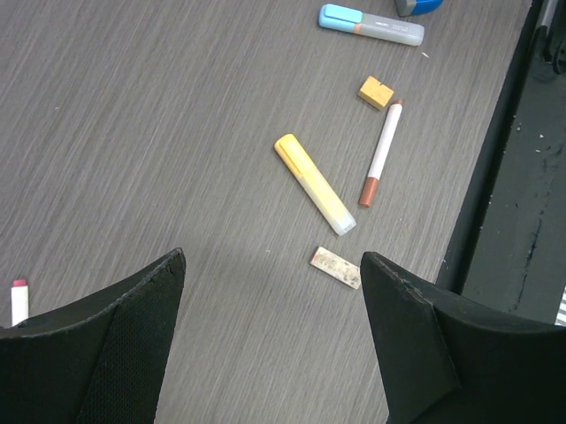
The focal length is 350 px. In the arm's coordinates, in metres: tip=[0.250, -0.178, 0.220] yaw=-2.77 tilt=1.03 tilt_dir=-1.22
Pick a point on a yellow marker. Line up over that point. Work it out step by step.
Yellow marker: at (289, 149)
Going straight down, the gripper lands at: (271, 262)
Error right in the image ~ 0.018 m
Error up in the image ~ 0.113 m
Image right, in the arm's axes = (cos(yaw), sin(yaw)) = (cos(-2.77), sin(-2.77)) = (-0.932, -0.363)
Image up, in the arm's axes = (-sin(yaw), cos(yaw)) = (0.363, -0.932)
Move = error right * image right + error up * image up = 0.018 * (-0.932, -0.363) + 0.113 * (0.363, -0.932) = (0.024, -0.112) m
Goal = tip + move = (0.250, -0.178) + (0.024, -0.112) = (0.274, -0.290) m
Distance to move = sqrt(0.024**2 + (-0.112)**2) = 0.115 m
Lined up before moving (within 0.02 m)? 0.115 >= 0.02, so no
